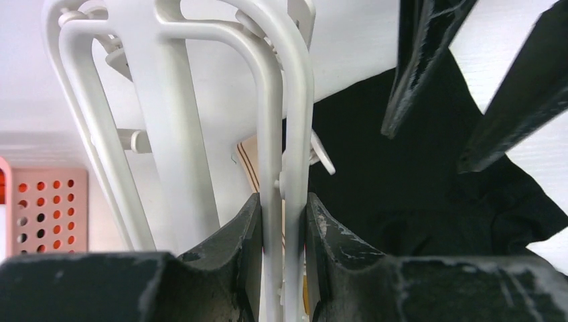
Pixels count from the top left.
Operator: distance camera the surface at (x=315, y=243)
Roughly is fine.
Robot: Approx. 9 cm
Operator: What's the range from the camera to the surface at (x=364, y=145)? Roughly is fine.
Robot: Approx. 26 cm
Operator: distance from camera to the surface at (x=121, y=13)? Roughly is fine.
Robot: Approx. 10 cm
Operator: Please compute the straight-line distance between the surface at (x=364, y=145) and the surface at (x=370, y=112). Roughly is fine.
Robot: Approx. 3 cm
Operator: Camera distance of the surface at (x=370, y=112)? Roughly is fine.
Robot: Approx. 26 cm
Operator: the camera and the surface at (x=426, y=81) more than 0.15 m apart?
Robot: No
